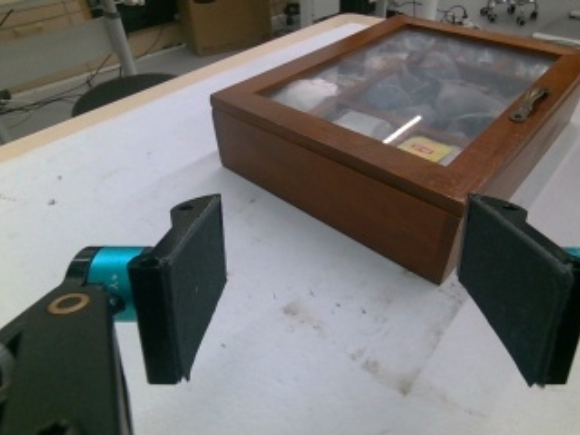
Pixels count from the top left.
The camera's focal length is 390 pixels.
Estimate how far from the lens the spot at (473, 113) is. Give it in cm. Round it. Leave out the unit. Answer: 27
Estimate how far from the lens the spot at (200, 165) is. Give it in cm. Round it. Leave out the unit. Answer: 33
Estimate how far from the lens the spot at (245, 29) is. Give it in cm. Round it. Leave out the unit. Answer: 253
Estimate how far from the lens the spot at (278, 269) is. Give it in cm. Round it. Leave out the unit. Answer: 23
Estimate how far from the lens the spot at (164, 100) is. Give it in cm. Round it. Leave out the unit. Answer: 43
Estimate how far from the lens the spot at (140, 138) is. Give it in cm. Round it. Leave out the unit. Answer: 37
